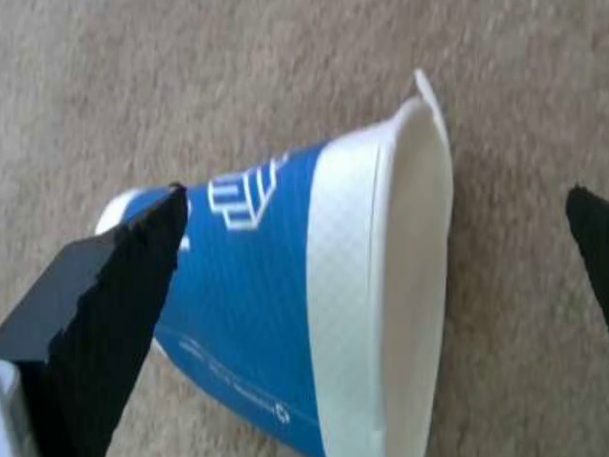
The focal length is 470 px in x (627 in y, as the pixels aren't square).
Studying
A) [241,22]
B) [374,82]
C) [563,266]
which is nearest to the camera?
[563,266]

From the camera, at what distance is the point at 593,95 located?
0.13 m

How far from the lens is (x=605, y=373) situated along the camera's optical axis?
118 millimetres

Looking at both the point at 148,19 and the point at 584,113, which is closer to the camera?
the point at 584,113

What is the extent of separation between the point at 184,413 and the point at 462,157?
139 millimetres

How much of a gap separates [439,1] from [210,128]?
4.46 inches

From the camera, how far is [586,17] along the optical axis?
0.13 metres

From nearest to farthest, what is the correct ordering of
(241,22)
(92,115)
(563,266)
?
(563,266)
(241,22)
(92,115)

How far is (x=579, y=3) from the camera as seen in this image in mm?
135

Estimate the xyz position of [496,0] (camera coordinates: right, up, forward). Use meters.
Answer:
(0.066, 0.059, 0.150)

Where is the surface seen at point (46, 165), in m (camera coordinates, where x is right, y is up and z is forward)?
(-0.162, 0.030, 0.300)

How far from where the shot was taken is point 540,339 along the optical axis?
0.13 m

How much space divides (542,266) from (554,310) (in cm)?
1.0

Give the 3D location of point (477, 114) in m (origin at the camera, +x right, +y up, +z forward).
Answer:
(0.058, 0.028, 0.148)

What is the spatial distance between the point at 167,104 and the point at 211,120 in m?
0.04

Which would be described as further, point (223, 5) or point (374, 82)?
point (223, 5)

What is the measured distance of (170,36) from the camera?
0.819 ft

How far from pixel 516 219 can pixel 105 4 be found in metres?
0.27

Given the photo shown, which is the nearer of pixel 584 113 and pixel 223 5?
pixel 584 113

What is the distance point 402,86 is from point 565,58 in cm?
5.5

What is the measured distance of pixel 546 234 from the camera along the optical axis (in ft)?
0.43

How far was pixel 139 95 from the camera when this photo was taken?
10.08 inches

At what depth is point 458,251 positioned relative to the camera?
147mm
